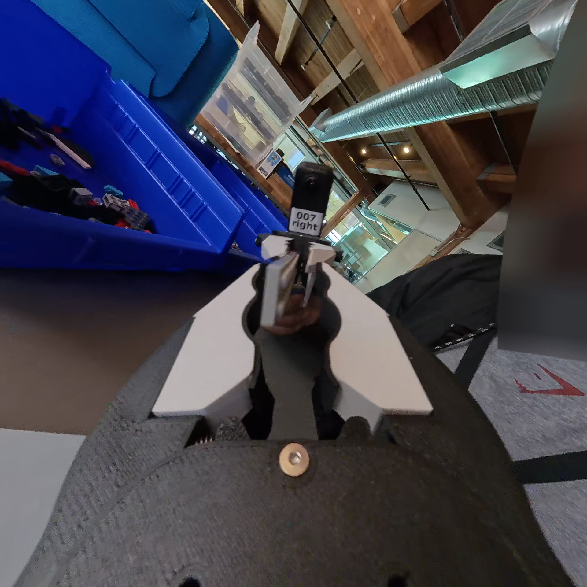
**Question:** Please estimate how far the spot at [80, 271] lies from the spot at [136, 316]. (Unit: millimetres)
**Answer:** I get 52 mm.

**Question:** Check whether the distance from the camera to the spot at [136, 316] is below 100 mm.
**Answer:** No

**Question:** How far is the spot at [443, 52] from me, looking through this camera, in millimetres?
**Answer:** Close to 2993 mm.

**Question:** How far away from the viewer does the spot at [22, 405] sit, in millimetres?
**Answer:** Maybe 115 mm.

